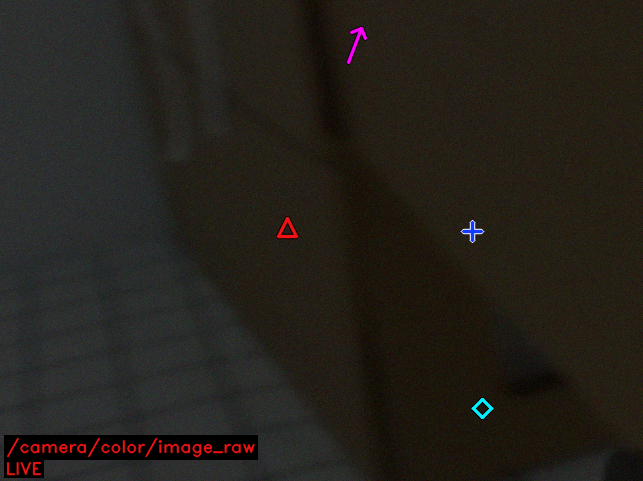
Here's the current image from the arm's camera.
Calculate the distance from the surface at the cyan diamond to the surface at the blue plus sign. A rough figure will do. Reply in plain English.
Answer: Around 15 cm.
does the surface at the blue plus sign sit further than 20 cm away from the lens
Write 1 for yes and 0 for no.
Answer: 1
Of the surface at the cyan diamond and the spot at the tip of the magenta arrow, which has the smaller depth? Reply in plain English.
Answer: Should be the spot at the tip of the magenta arrow.
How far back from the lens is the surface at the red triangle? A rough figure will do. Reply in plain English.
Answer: The surface at the red triangle sits about 48 cm away.
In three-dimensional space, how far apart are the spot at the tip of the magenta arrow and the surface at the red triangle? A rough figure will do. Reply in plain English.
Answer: It comes to 14 cm.
